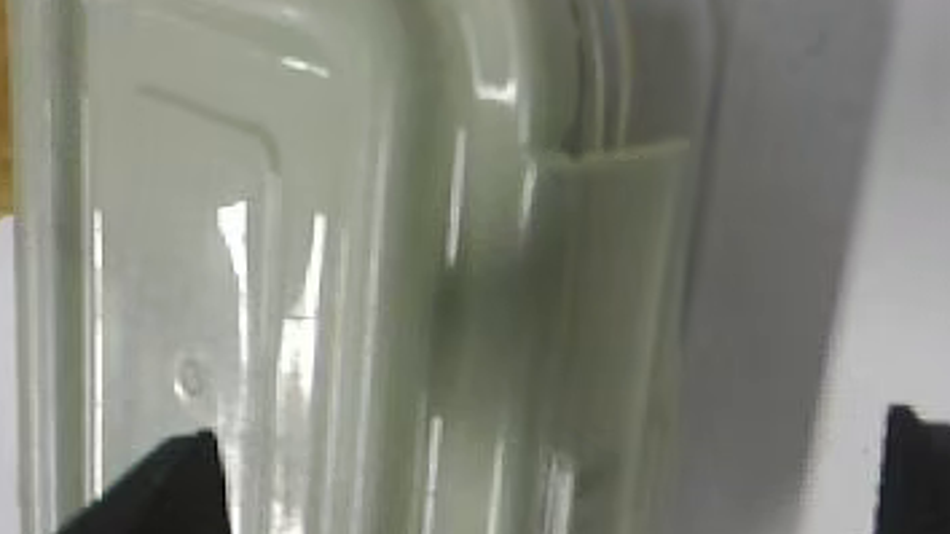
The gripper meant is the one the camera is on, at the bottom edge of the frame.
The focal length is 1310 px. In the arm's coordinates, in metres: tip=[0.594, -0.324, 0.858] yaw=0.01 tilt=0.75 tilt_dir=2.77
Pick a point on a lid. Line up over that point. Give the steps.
Lid: at (350, 320)
Spot straight below the gripper: (898, 365)
Offset right in the picture: about -0.038 m
Offset up in the picture: about 0.011 m
Picture right, in the arm's axes = (cos(yaw), sin(yaw)) = (cos(0.01), sin(0.01)) = (1.000, 0.010)
Picture up, in the arm's axes = (-sin(yaw), cos(yaw)) = (-0.010, 1.000)
Move = offset right * picture right + offset up * picture up = -0.038 * (1.000, 0.010) + 0.011 * (-0.010, 1.000) = (-0.038, 0.011) m
New position = tip + move = (0.594, -0.324) + (-0.038, 0.011) = (0.556, -0.313) m
Length of the move = sqrt((-0.038)^2 + 0.011^2) = 0.040 m
Lined up before moving (within 0.02 m)? 0.040 >= 0.02, so no
